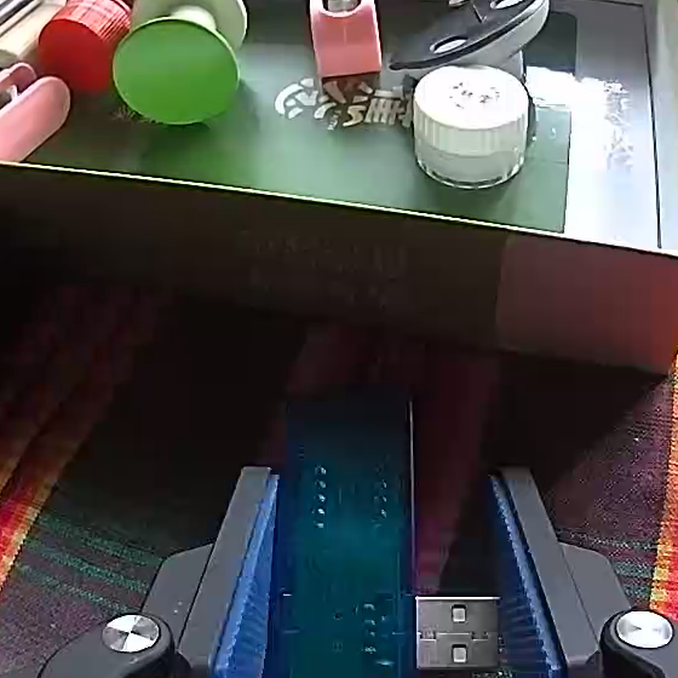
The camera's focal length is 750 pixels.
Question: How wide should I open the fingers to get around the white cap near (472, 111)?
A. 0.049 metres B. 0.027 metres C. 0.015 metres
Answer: B.

